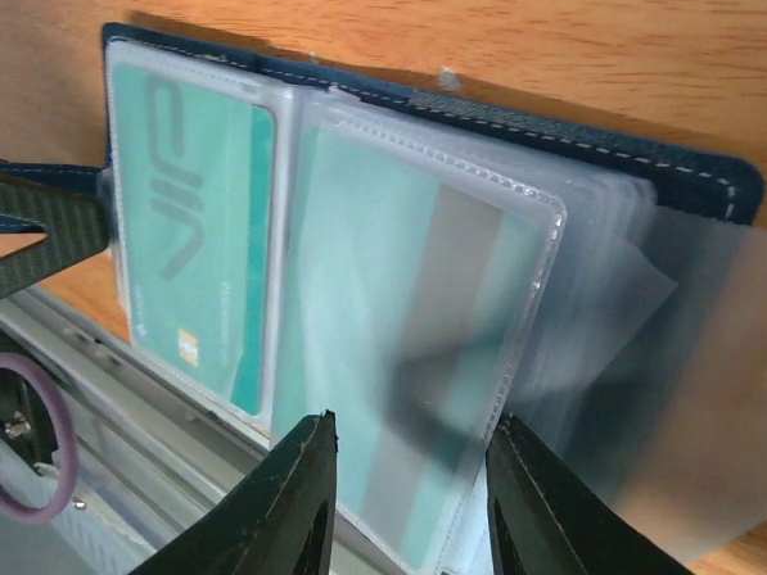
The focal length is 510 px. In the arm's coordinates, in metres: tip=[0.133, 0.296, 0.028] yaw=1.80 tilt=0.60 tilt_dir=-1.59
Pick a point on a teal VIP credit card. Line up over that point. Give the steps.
Teal VIP credit card: pixel (193, 148)
Where the gripper would land: (425, 428)
Error right in the image ≈ -0.067 m
Error up in the image ≈ 0.052 m
Image right, in the arm's axes = (cos(yaw), sin(yaw)) = (cos(1.80), sin(1.80)) = (-0.227, 0.974)
Image up, in the arm's axes = (-sin(yaw), cos(yaw)) = (-0.974, -0.227)
Move = error right * image right + error up * image up = -0.067 * (-0.227, 0.974) + 0.052 * (-0.974, -0.227) = (-0.035, -0.077) m
Goal = tip + move = (0.133, 0.296) + (-0.035, -0.077) = (0.098, 0.219) m
Distance to move = sqrt((-0.035)^2 + (-0.077)^2) = 0.085 m
Lined up already (within 0.02 m)? 0.085 >= 0.02, so no
